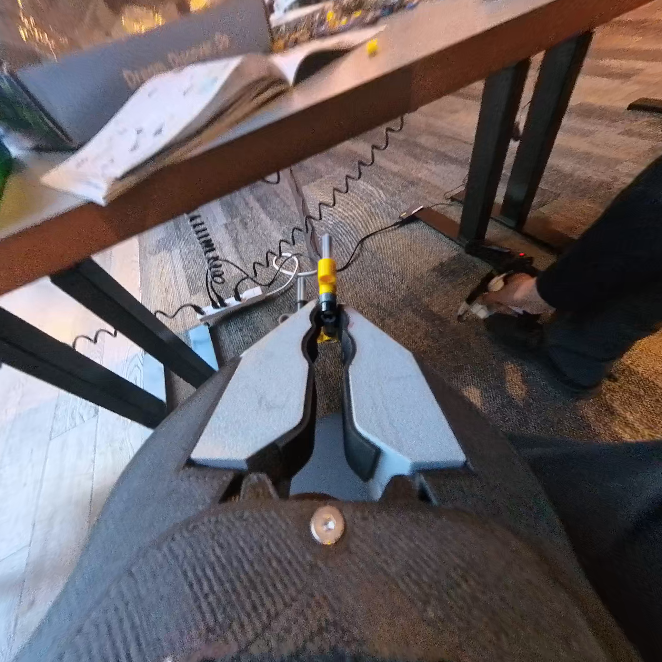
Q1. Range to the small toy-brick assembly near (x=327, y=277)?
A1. 122 millimetres

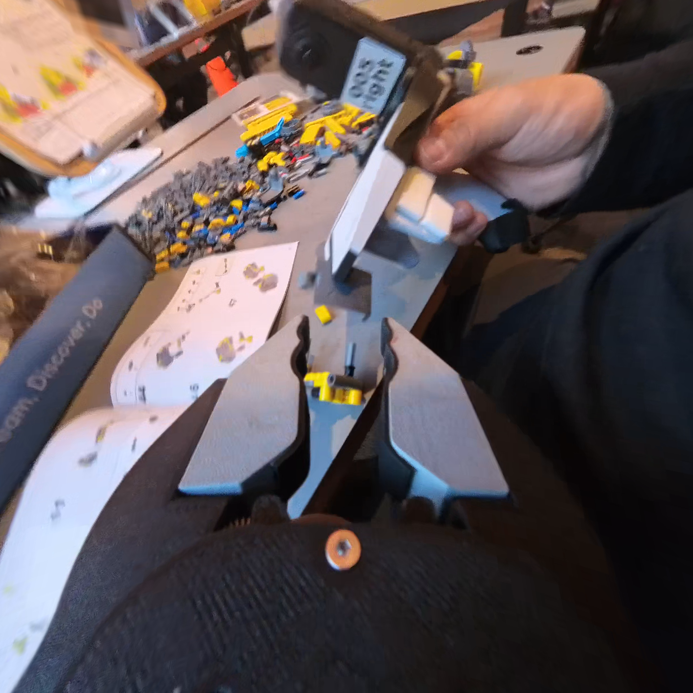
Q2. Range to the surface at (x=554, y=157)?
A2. 174 millimetres

